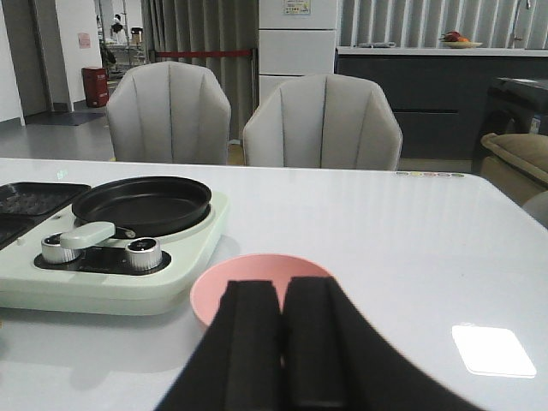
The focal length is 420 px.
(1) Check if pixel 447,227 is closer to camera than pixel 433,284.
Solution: No.
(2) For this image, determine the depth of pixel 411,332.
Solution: The estimated depth of pixel 411,332 from the camera is 412 mm.
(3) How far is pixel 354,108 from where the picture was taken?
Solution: The scene depth at pixel 354,108 is 1310 mm.
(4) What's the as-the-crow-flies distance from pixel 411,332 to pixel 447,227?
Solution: Measured point to point, pixel 411,332 and pixel 447,227 are 276 mm apart.
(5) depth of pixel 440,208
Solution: Measured from the camera, pixel 440,208 is 708 mm away.
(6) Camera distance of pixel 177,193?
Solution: The camera's distance to pixel 177,193 comes out to 588 mm.
